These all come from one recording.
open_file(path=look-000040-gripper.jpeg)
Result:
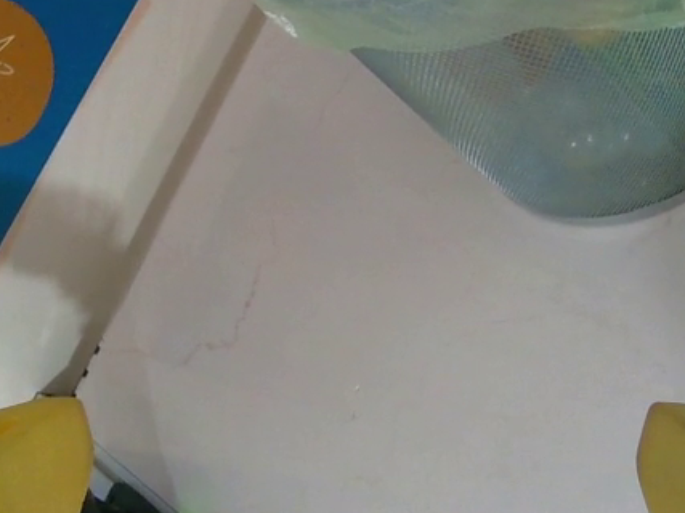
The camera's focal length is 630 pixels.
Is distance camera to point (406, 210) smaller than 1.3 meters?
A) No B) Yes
B
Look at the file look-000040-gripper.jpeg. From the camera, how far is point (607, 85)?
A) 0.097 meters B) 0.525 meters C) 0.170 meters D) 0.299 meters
D
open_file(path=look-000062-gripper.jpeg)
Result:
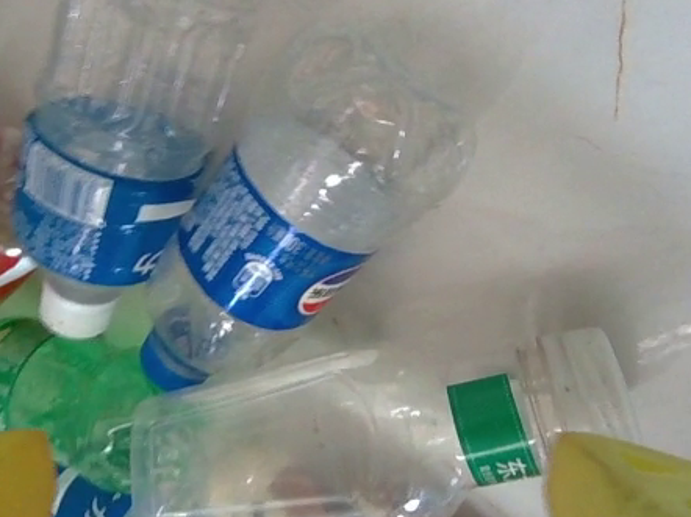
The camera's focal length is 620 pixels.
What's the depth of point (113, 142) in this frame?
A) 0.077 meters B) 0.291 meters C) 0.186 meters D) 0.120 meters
C
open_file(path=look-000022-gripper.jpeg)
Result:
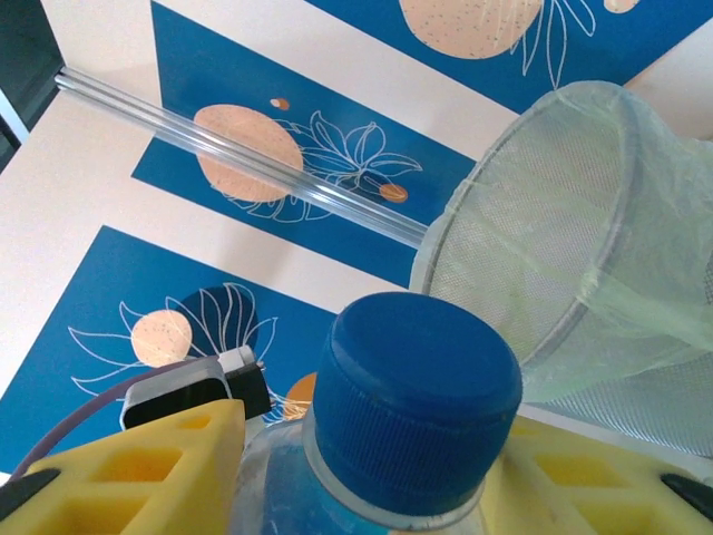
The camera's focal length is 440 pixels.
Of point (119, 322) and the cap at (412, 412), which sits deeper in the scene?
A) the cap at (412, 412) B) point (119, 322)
B
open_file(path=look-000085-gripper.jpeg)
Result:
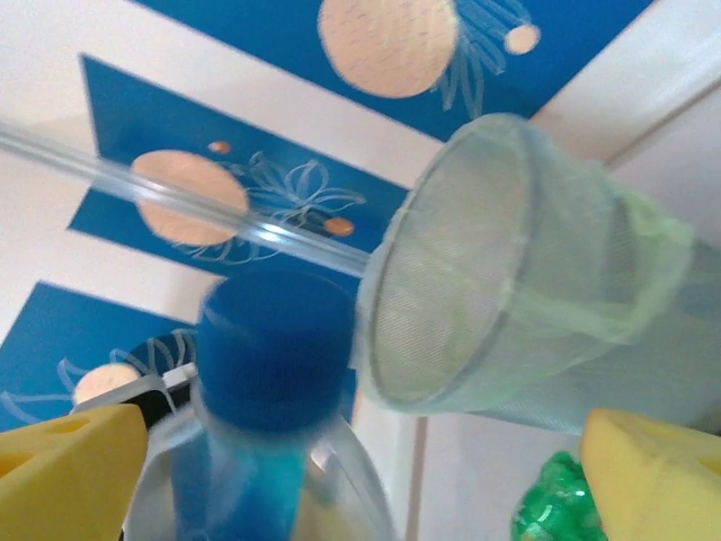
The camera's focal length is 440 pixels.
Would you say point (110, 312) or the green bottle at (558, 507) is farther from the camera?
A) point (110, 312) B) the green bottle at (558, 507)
A
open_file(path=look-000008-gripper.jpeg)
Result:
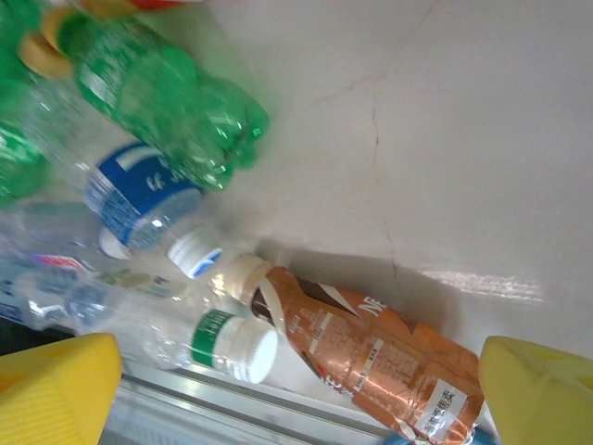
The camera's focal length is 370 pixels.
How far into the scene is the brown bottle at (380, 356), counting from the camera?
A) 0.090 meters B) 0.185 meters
B
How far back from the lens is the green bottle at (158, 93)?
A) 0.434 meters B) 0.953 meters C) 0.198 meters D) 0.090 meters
C
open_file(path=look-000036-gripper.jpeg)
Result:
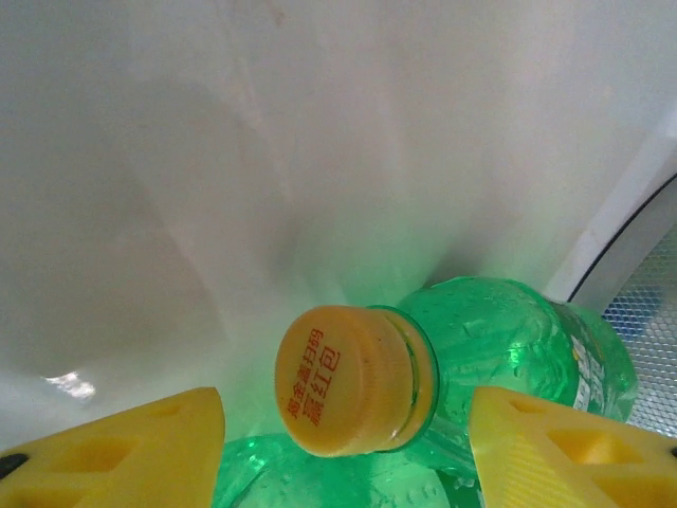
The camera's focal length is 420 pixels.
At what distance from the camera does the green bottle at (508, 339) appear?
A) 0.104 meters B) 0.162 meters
A
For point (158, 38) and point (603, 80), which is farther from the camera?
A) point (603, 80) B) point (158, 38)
A
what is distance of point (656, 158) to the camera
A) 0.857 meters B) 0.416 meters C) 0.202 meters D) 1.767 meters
C
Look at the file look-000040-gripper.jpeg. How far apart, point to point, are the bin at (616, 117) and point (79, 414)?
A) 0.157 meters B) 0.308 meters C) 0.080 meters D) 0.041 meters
B
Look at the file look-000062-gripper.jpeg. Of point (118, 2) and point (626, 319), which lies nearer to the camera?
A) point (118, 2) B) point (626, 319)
A
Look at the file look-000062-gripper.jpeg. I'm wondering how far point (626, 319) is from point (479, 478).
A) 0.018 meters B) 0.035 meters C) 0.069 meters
C
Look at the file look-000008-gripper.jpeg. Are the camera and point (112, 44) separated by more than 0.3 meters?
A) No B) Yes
A
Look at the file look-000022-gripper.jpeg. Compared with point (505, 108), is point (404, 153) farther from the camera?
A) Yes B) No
A
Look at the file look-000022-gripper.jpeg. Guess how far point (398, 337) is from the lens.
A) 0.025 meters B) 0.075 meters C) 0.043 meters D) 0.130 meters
B
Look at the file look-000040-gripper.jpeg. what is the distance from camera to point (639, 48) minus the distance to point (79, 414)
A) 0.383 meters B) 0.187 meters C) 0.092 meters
B
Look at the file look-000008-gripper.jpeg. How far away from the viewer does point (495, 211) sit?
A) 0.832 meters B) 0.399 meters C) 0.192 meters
C
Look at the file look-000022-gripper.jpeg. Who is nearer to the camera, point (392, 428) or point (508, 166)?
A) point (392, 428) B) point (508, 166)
A
